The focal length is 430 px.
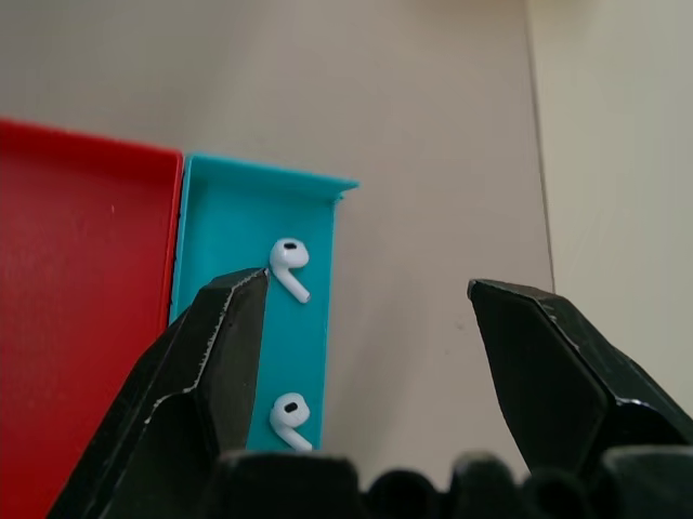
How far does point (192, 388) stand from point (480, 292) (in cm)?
6.8

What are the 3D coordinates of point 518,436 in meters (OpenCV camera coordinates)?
(0.034, 0.034, 0.081)

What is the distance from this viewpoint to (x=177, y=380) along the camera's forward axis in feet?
0.201

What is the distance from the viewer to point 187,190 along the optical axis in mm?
166

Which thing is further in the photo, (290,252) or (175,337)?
(290,252)

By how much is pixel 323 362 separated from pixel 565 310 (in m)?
0.134

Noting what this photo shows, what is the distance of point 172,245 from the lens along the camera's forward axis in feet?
0.561

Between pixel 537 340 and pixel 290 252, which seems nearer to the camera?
pixel 537 340

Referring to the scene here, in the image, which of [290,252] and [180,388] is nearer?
[180,388]

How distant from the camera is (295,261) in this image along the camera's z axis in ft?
0.632

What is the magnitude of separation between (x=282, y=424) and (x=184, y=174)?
0.362 feet

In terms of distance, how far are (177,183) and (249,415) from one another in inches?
4.56

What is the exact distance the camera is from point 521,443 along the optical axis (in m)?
0.080

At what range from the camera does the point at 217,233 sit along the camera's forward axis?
0.601ft

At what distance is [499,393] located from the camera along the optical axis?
0.089 metres

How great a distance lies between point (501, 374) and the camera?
0.087 m

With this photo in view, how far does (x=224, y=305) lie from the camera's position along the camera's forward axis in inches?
2.93

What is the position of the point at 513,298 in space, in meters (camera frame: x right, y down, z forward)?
(0.034, 0.008, 0.084)

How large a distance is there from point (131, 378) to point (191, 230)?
12.3cm

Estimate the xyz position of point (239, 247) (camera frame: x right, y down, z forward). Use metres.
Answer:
(-0.045, -0.005, 0.188)

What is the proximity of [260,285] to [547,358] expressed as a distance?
5.8 cm
